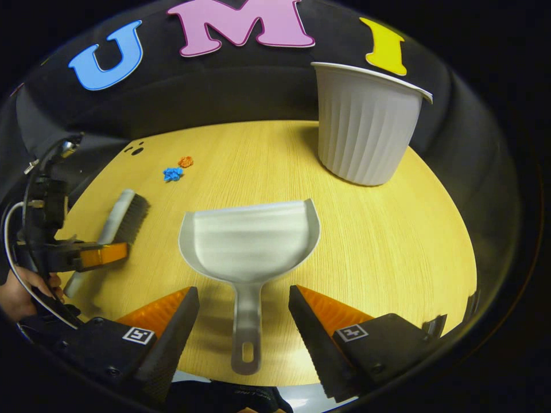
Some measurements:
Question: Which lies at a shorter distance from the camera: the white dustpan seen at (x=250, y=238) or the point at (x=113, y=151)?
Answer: The white dustpan seen at (x=250, y=238) sits closer.

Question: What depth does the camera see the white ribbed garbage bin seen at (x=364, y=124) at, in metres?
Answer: Roughly 0.237 metres from the viewpoint.

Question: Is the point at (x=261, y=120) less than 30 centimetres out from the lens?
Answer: nope

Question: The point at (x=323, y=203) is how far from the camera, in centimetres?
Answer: Estimated at 30.9 centimetres.

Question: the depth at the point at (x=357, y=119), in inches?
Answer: It's 9.4 inches away.

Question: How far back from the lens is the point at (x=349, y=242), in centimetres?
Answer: Looks like 25.4 centimetres.

